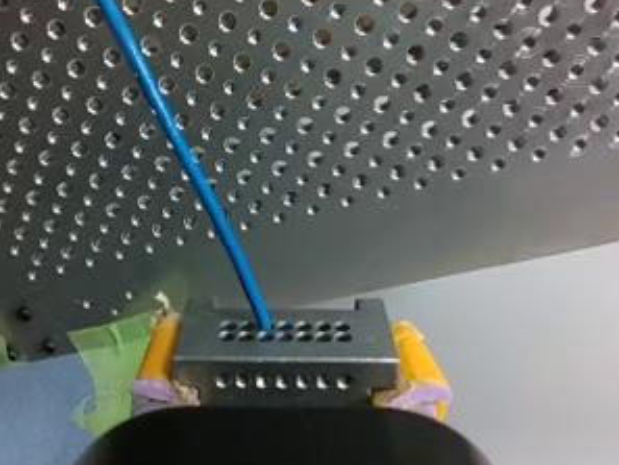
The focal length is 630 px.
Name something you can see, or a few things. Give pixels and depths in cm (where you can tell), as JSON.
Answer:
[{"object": "thin blue cable", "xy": [184, 153]}, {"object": "perforated table", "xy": [459, 105], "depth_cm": 31.7}, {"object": "bench", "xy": [459, 136], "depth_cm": 32.8}]

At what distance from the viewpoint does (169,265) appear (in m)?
0.376

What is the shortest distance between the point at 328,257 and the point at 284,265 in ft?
0.088

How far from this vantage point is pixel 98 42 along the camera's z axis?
30.0 cm

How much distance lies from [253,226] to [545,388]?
24.2cm

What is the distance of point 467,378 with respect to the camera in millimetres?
437

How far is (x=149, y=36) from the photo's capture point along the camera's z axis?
0.980 ft

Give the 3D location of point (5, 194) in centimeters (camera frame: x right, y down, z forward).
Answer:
(-17.2, -2.1, 34.9)

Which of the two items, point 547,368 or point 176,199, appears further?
point 547,368

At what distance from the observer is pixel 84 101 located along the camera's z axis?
0.317m

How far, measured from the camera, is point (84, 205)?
352 millimetres

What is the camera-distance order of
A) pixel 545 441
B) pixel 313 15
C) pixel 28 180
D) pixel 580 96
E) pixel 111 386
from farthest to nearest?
pixel 545 441 > pixel 111 386 > pixel 28 180 > pixel 580 96 > pixel 313 15

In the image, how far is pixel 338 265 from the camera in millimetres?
375

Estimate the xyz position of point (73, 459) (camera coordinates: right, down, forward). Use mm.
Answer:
(-214, 207, 558)

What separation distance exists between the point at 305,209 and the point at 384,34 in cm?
10.3

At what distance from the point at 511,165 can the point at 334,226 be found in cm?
9.9

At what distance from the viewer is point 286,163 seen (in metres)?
0.337

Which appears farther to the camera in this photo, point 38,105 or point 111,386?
point 111,386
